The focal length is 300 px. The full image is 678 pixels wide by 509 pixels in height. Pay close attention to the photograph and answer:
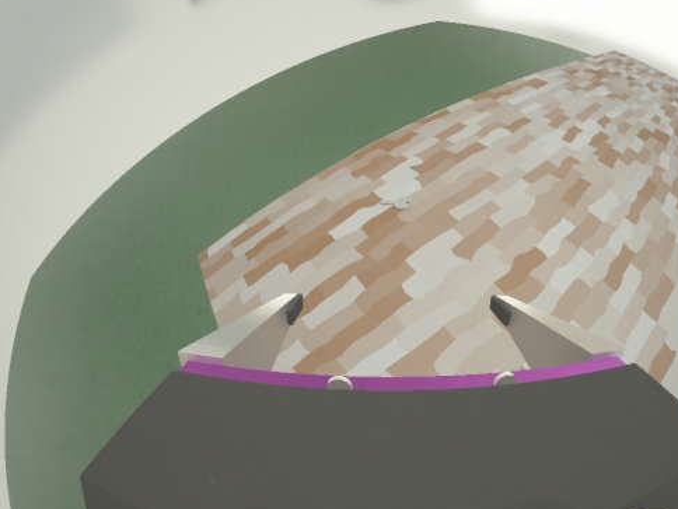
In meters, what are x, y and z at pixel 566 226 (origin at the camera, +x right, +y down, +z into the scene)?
(0.307, -0.043, 0.322)

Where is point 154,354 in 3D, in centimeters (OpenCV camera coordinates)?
(-102.8, 51.8, 137.0)

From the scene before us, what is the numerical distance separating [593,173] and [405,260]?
0.372m

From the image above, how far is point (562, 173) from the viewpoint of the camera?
380 millimetres

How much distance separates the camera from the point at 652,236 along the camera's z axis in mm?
260

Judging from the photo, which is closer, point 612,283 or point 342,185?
point 612,283

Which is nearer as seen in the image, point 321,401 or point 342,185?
point 321,401

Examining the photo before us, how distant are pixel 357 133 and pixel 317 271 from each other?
73.36 inches

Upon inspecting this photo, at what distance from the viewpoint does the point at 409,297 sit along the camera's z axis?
13.21 inches

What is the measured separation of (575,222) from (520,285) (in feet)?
0.476

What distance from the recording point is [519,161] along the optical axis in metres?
0.421

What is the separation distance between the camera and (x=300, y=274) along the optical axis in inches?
16.03

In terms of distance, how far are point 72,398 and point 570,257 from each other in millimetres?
2707

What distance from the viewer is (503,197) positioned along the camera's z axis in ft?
1.262

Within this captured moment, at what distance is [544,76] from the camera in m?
0.615

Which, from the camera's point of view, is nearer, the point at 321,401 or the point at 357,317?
the point at 321,401

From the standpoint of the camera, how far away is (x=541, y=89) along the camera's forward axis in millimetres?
568

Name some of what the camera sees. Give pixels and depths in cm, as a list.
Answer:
- key [398,202]: 43.2 cm
